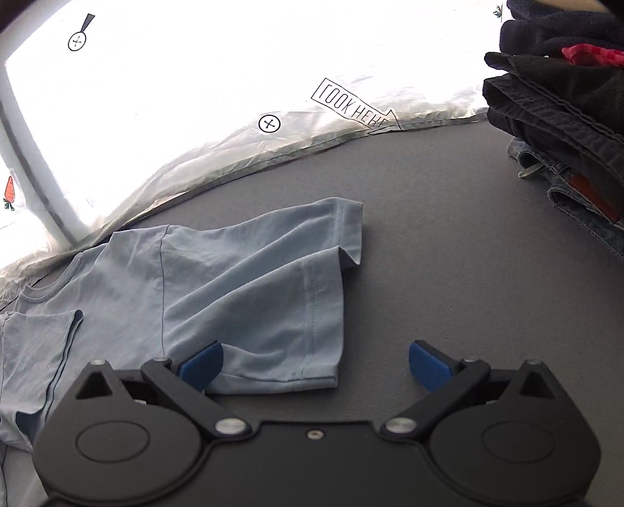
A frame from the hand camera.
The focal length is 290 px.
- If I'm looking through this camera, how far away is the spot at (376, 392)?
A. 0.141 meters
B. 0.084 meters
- A.
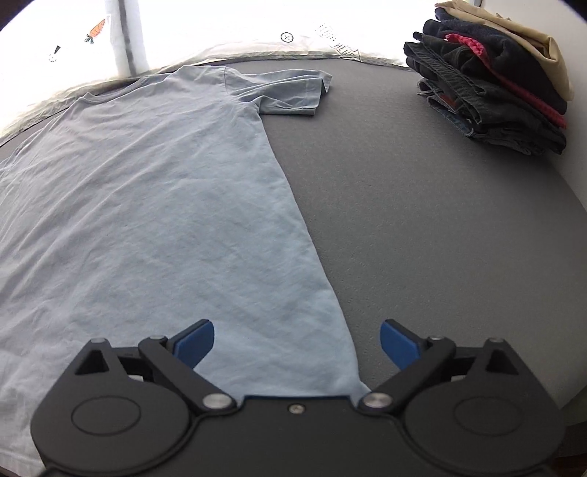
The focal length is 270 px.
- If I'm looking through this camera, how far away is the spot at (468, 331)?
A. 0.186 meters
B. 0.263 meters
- A.
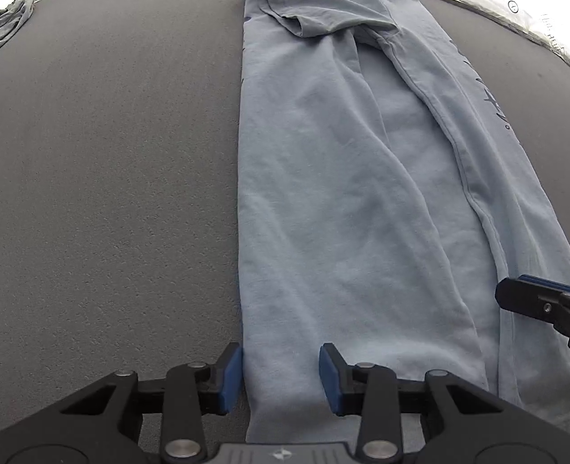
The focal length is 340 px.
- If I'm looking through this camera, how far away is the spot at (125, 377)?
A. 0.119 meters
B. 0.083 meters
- B.
